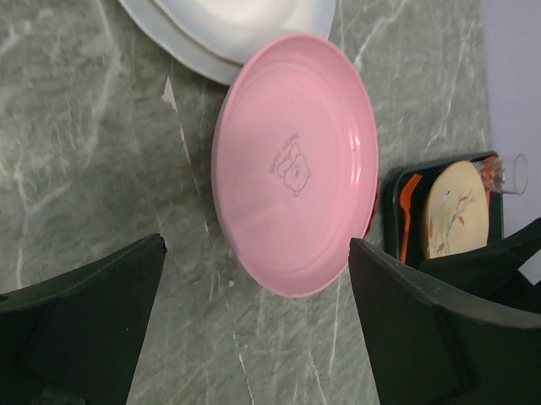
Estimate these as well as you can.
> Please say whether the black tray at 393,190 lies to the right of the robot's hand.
yep
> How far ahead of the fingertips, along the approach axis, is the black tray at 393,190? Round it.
18 cm
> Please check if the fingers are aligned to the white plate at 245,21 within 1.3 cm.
nope
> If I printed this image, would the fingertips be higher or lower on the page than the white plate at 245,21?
lower
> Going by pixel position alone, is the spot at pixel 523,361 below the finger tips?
yep
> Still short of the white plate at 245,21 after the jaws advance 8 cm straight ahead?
yep
